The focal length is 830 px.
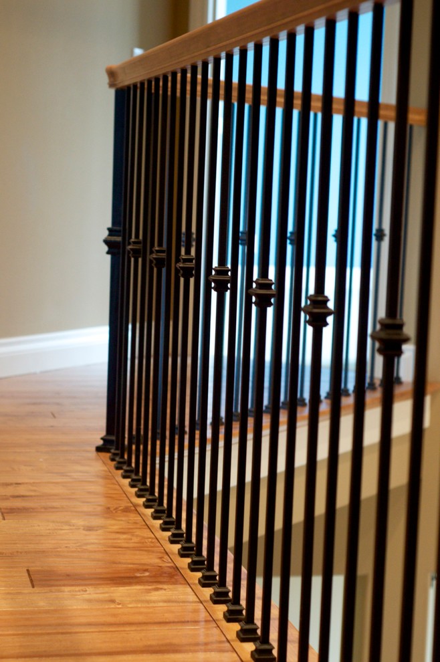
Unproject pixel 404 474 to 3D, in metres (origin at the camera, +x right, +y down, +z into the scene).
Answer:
(0.90, 0.70, 4.07)

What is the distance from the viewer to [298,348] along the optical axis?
1.40m

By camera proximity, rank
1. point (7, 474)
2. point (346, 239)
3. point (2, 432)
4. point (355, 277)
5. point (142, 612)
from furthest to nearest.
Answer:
point (355, 277) > point (2, 432) > point (7, 474) > point (142, 612) > point (346, 239)

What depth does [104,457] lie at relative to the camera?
2600 mm

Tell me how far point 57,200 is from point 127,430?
5.23ft

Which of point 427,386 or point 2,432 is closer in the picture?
point 2,432

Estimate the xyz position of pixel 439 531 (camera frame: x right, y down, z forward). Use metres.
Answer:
(0.26, 0.24, 0.99)

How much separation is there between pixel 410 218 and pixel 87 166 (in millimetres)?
1646

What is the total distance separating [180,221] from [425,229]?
3.44 feet

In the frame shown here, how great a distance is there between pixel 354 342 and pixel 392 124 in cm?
131

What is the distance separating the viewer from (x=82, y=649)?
1.44 meters

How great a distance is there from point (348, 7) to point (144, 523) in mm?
1347

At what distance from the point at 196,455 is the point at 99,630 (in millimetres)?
1430

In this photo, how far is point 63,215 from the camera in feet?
13.0

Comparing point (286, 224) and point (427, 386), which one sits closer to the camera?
point (286, 224)

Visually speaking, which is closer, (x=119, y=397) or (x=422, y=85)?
(x=119, y=397)

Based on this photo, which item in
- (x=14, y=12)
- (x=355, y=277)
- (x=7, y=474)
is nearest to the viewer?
(x=7, y=474)

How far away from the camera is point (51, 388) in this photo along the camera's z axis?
365 centimetres

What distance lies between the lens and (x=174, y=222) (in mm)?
2098

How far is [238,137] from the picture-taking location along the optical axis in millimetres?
1616

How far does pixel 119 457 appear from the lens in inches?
99.1

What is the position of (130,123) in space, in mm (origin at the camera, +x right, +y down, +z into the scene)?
(-262, -605, 2424)

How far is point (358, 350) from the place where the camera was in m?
1.18
